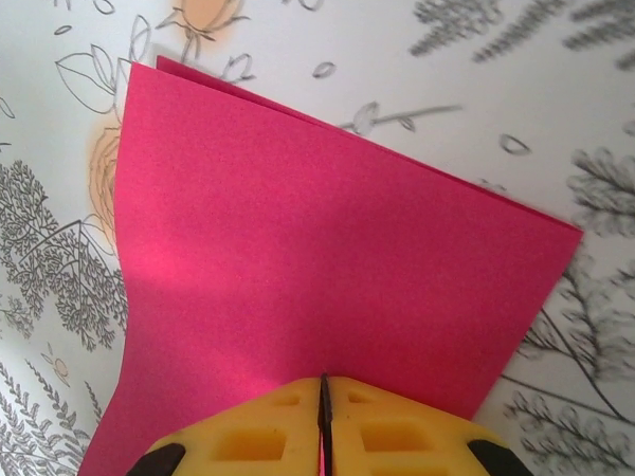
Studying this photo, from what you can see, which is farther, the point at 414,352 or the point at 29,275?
the point at 29,275

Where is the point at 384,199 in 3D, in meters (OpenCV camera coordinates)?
(0.012, -0.007, 0.074)

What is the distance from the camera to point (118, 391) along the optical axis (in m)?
0.140

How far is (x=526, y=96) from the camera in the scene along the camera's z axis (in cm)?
6.1

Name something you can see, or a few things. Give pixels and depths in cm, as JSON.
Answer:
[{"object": "floral table", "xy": [570, 79], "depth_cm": 5.8}]

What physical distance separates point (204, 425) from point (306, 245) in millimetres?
37

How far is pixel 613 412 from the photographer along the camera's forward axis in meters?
0.066

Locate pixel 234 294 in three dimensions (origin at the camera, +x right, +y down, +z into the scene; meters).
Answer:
(-0.020, 0.013, 0.098)

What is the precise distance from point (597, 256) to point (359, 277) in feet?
0.128

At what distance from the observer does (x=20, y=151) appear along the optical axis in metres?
0.136

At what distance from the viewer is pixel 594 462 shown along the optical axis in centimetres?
6.9

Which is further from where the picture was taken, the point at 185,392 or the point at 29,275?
the point at 29,275

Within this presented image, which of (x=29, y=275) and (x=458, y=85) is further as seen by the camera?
(x=29, y=275)

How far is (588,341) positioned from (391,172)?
1.65 inches

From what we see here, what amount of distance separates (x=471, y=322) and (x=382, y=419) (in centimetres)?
2.3

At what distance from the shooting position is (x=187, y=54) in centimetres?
9.1

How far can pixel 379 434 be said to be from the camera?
0.233 feet

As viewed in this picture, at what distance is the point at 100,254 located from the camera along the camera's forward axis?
0.417 ft
